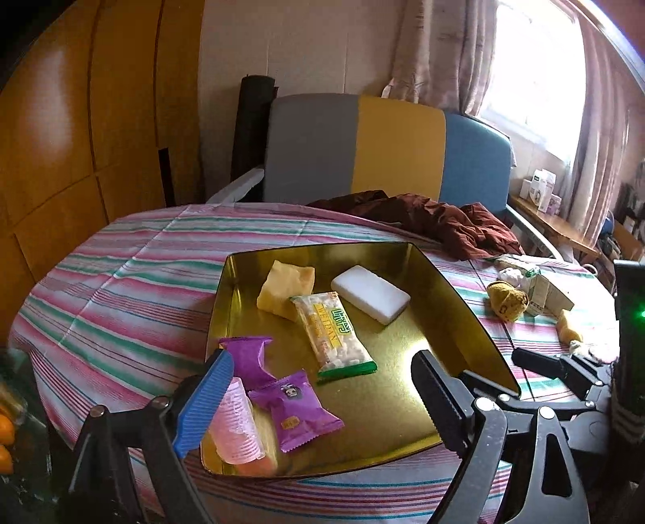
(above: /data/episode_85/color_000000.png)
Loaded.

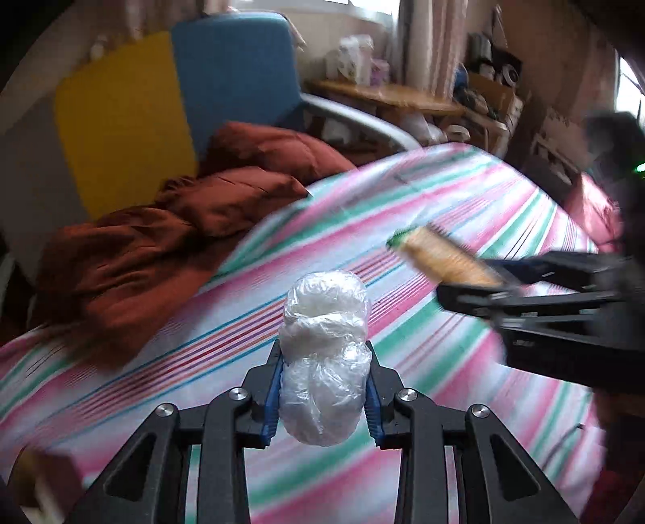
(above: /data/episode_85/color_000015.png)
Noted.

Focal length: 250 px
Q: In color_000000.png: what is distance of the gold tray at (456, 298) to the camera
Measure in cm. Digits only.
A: 27.0
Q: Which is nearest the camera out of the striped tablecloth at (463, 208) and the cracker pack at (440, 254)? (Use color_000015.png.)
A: cracker pack
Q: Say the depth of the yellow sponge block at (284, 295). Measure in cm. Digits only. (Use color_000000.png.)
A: 29.5
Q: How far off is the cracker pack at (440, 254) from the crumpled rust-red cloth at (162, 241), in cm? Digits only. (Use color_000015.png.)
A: 22.5
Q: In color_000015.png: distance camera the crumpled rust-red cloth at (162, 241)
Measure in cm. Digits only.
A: 18.8
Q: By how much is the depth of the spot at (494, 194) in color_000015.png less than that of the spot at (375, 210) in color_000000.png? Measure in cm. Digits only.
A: 22.0
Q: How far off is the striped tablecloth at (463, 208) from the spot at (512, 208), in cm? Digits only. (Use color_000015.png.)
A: 13.8
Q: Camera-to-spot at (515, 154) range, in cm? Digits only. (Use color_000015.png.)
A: 148.4
